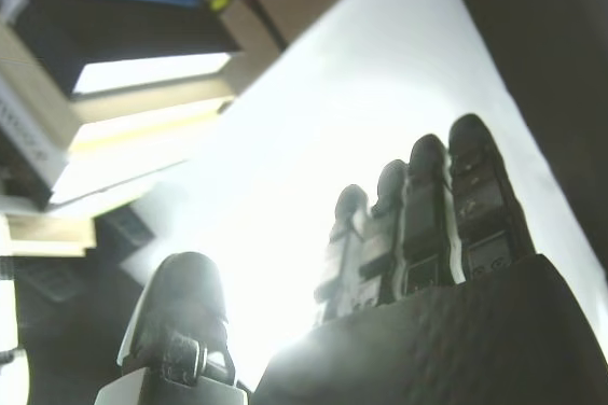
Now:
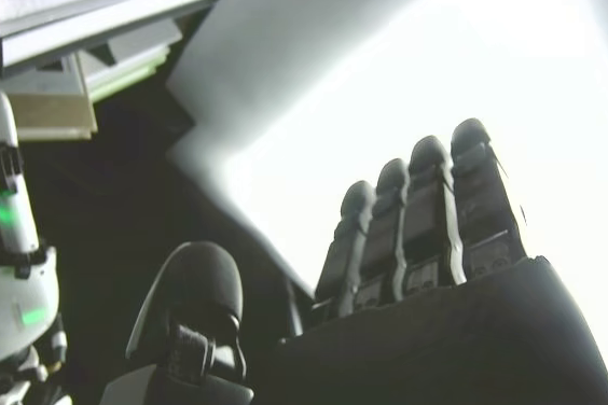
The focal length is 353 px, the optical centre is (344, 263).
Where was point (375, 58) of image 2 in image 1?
[307, 195]
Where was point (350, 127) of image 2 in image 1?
[290, 241]
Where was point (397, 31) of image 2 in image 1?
[322, 178]
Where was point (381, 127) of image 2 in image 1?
[313, 242]
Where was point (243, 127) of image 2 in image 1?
[198, 241]
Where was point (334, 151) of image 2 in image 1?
[277, 259]
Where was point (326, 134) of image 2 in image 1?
[270, 246]
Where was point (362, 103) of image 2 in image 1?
[299, 225]
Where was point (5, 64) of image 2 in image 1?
[49, 202]
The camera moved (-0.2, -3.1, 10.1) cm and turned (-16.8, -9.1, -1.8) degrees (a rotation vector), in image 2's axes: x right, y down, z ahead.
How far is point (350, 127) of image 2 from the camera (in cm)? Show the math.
Match in image 1: (290, 241)
Lens distortion: small
Corrected for the turn = (290, 241) rotated by (16.8, 9.1, 1.8) degrees = (348, 132)
Parallax in y = 132 - 127 = 5 px, too small to triangulate
Depth ≈ 49.8 cm
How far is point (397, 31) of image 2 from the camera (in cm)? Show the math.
Match in image 1: (322, 178)
Lens distortion: small
Corrected for the turn = (322, 178) rotated by (16.8, 9.1, 1.8) degrees = (384, 56)
Parallax in y = 56 - 31 = 25 px
Pixels from centre = 56 - 263 = -207 px
Depth = (focal length * move down - pixels from centre * move ahead) / parallax = (353 * (-3.1) - (-207) * 10.1) / 25 = (-1094.3 - (-2090.7)) / 25 = 996.4 / 25 = 39.9 cm
